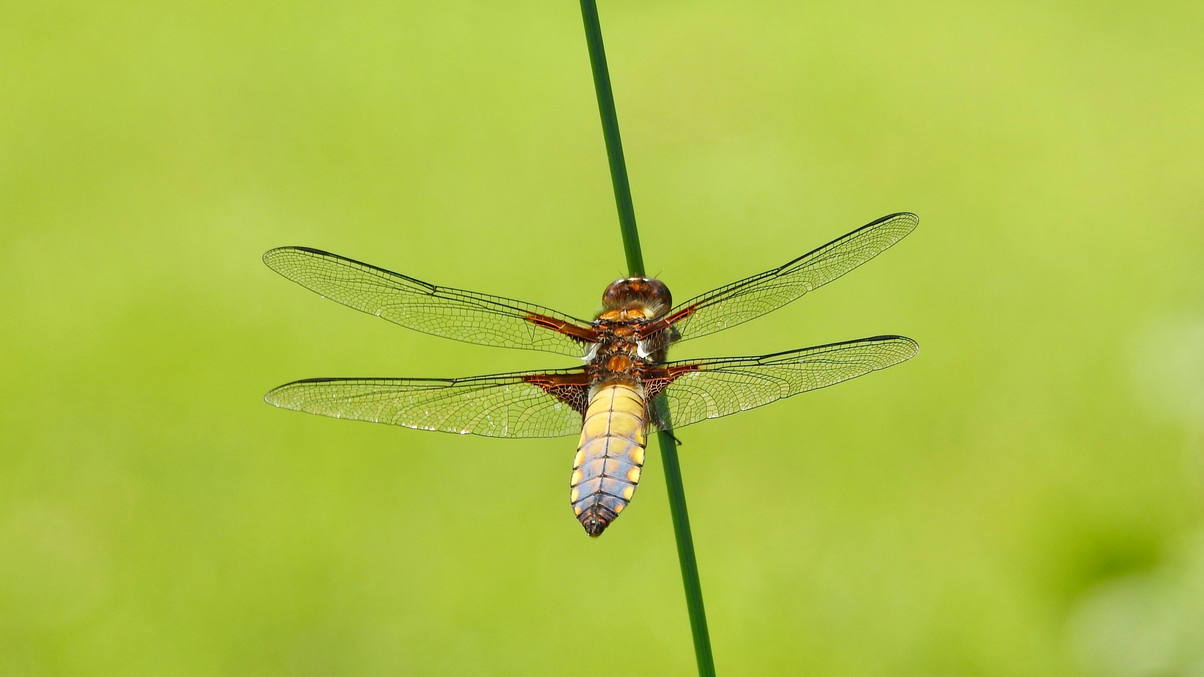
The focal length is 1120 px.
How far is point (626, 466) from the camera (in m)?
0.113
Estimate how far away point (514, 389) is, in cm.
12.7
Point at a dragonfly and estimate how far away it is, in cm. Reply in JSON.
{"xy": [606, 352], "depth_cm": 12.6}
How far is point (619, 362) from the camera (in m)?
0.125
